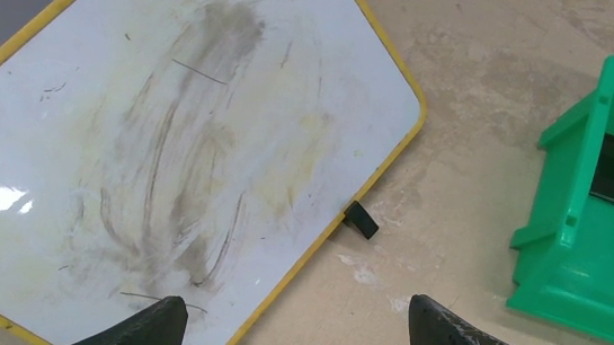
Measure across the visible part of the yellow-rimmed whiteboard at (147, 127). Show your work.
Real span ≈ 20.3 cm
Endpoints: (39, 33), (303, 262)
Span in the image = √((303 − 39)² + (262 − 33)²) = 349 px
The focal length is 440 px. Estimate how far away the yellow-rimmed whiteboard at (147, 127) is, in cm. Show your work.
Depth = focal length × real span / span in the image = 440 × 20.3 / 349 = 25.6 cm
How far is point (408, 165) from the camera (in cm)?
36.1
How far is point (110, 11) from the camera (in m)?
0.23
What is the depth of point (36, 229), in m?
0.23
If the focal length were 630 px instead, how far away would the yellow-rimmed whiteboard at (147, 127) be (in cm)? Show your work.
Depth = focal length × real span / span in the image = 630 × 20.3 / 349 = 36.6 cm
